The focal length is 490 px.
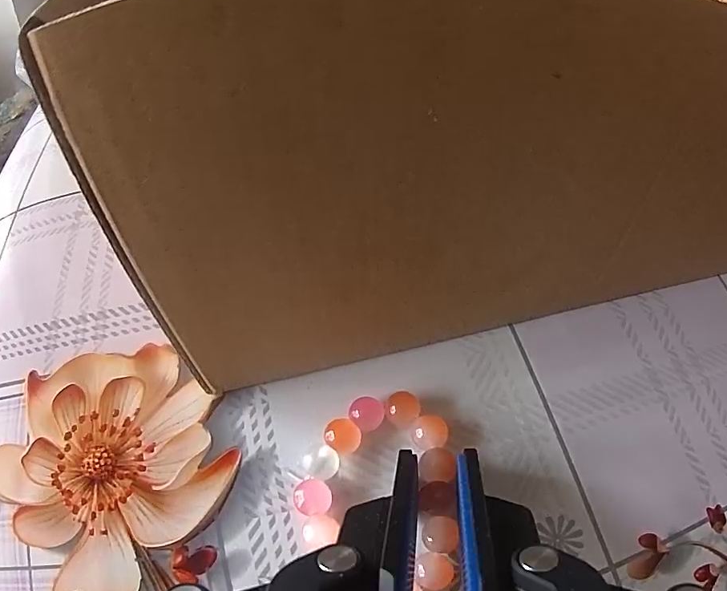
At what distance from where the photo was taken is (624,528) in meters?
0.112

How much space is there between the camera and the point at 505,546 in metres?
0.077

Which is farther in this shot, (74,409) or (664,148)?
(74,409)

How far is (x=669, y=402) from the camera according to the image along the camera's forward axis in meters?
0.134

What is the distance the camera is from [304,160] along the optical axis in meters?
0.085

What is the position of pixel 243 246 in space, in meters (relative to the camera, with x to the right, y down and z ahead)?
(-0.025, -0.010, 0.099)

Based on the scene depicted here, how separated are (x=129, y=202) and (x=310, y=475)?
8.3 centimetres

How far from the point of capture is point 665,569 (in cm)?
10.2

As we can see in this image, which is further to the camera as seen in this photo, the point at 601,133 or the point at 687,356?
the point at 687,356

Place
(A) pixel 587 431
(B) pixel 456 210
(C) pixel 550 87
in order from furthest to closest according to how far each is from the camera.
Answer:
(A) pixel 587 431
(B) pixel 456 210
(C) pixel 550 87

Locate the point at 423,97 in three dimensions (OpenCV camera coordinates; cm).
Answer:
(0.9, -3.4, 7.8)

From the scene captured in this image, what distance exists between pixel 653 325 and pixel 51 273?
0.759 feet

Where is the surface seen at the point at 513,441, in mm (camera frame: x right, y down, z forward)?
(42, 41, 130)

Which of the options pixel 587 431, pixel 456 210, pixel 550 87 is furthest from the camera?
pixel 587 431

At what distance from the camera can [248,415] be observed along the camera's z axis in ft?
0.455

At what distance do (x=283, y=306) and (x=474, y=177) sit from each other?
54 millimetres

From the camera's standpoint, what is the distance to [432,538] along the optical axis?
0.111 meters

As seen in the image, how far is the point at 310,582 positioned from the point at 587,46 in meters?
0.101

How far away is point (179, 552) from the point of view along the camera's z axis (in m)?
0.113

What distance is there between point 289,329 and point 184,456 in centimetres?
5.0

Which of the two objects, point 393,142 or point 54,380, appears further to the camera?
point 54,380

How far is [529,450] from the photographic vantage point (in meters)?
0.128
